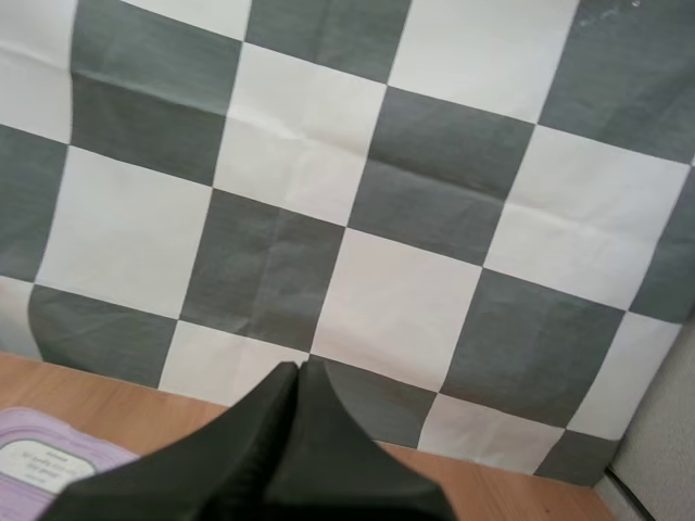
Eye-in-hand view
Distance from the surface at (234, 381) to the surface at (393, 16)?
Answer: The distance from the surface at (393, 16) to the surface at (234, 381) is 42.8 cm.
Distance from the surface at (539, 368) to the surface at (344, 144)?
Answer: The distance from the surface at (344, 144) to the surface at (539, 368) is 33.3 cm.
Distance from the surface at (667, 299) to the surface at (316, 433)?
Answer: The distance from the surface at (316, 433) to the surface at (667, 299) is 53.2 cm.
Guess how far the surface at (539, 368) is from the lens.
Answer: The picture puts the surface at (539, 368) at a depth of 47.8 cm.
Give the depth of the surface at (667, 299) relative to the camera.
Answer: The picture puts the surface at (667, 299) at a depth of 46.6 cm.
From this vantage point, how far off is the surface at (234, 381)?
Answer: Judging by eye, the surface at (234, 381) is 48.2 cm from the camera.
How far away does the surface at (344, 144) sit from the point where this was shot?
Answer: In camera coordinates, the surface at (344, 144) has a depth of 44.9 cm.
